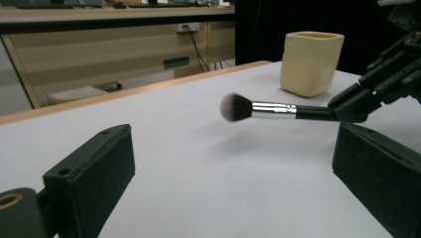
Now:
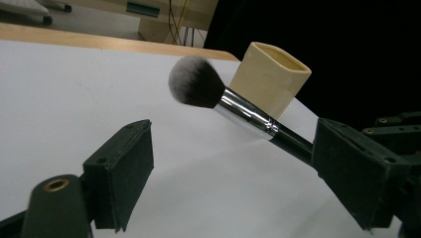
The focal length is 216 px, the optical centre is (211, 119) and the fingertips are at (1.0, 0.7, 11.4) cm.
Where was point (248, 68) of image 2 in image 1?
[291, 54]
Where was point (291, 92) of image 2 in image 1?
[334, 57]
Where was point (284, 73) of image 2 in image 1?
[323, 43]
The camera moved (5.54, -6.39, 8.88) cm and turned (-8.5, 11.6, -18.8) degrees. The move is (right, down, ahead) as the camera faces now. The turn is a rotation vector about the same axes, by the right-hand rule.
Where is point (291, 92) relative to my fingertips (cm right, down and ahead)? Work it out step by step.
Same point in image 1: (334, 57)
Lens distortion: small
Without the rotation = (334, 57) rotated by (8.5, -11.6, 18.8) degrees = (303, 64)
Shift in y = 64 - 92 = -28 px
Pixels from centre = 64 - 119 = -55 px
Depth = (focal length * move down - pixels from centre * move ahead) / shift = (216 * (-6.39) - (-55) * 8.88) / (-28) = (-1380.24 - (-488.4)) / (-28) = -891.84 / (-28) = 31.9 cm
Right of the camera = (x - centre x) * depth / focal length = (291 - 211) * 31.9 / 216 = 11.8 cm
Down from the camera = (y - centre y) * depth / focal length = (92 - 119) * 31.9 / 216 = -4.0 cm
Offset = (right, down, depth) - fingertips = (11.8, -4.0, 31.9) - (1.0, 0.7, 11.4) = (10.8, -4.7, 20.5) cm
Between the fingers? no
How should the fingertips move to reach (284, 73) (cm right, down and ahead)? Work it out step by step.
Same point in image 1: (323, 43)
Lens distortion: small
Without the rotation = (323, 43) rotated by (8.5, -11.6, 18.8) degrees = (299, 47)
Shift in y = 47 - 73 = -26 px
Pixels from centre = 47 - 119 = -72 px
Depth = (focal length * move down - pixels from centre * move ahead) / shift = (216 * (-6.39) - (-72) * 8.88) / (-26) = (-1380.24 - (-639.36)) / (-26) = -740.88 / (-26) = 28.5 cm
Right of the camera = (x - centre x) * depth / focal length = (284 - 211) * 28.5 / 216 = 9.6 cm
Down from the camera = (y - centre y) * depth / focal length = (73 - 119) * 28.5 / 216 = -6.1 cm
Offset = (right, down, depth) - fingertips = (9.6, -6.1, 28.5) - (1.0, 0.7, 11.4) = (8.6, -6.8, 17.1) cm
Between the fingers? no
